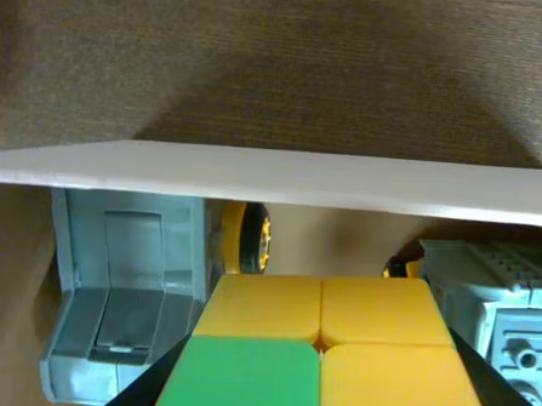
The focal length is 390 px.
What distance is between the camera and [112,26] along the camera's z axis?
17.6cm

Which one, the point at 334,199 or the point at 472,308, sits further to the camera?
the point at 472,308

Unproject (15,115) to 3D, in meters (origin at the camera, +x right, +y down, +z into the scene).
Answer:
(-0.117, -0.040, 0.191)

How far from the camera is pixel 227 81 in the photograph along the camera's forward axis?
0.569 feet

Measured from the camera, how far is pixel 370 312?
0.085 metres

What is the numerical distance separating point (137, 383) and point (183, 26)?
0.148 metres

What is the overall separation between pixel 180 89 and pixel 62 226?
0.266 ft

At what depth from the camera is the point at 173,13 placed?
17.1 centimetres

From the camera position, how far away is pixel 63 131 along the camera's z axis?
0.189 metres

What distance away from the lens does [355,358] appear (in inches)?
2.84

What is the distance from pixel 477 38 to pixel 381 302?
127mm

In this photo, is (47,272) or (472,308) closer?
(472,308)

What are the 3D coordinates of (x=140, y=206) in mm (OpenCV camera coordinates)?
(-38, 1, 121)

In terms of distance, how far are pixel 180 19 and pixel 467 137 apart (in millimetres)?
133

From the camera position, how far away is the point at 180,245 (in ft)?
0.402

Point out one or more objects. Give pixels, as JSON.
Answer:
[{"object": "yellow-green cube", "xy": [323, 353]}]

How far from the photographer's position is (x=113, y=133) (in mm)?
186
